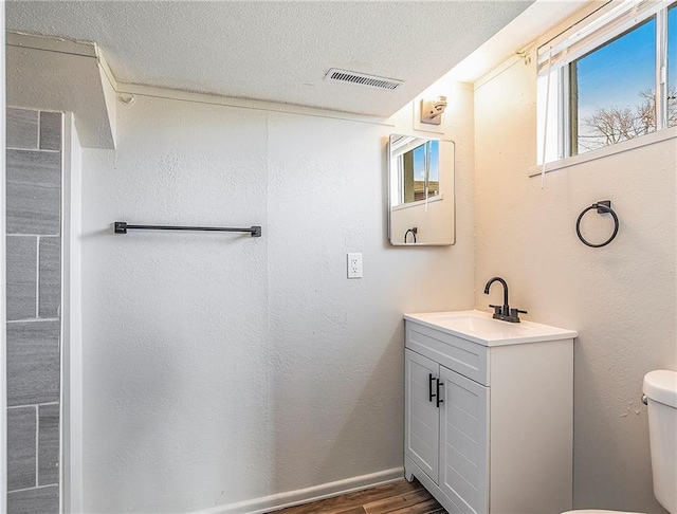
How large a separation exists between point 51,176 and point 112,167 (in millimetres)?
221

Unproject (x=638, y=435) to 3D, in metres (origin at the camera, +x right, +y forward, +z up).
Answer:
(1.06, 1.27, -0.63)

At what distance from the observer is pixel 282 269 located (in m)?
1.74

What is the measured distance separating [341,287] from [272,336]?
1.37 ft

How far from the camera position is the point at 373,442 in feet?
6.22

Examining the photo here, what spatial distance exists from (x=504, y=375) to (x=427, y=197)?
99 cm

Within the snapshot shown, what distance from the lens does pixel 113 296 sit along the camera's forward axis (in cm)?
152

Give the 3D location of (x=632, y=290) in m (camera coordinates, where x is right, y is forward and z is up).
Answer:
(1.06, 1.30, -0.12)

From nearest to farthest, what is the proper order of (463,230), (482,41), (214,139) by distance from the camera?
(482,41), (214,139), (463,230)

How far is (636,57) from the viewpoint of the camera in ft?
4.44

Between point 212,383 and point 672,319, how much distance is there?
1.78 m

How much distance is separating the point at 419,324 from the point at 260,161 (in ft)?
3.63

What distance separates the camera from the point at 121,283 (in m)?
1.53

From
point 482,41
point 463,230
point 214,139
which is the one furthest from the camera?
point 463,230

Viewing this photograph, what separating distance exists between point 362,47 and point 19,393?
1771 millimetres

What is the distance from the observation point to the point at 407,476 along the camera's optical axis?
1905 millimetres

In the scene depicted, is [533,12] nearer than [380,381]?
Yes

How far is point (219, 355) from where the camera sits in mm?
1653

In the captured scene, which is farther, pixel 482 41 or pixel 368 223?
pixel 368 223

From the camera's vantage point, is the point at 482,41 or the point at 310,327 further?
the point at 310,327

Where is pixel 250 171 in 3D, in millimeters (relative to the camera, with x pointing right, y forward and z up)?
(-415, 1695, 400)

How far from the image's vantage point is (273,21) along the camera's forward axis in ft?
3.79

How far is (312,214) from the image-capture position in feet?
5.87
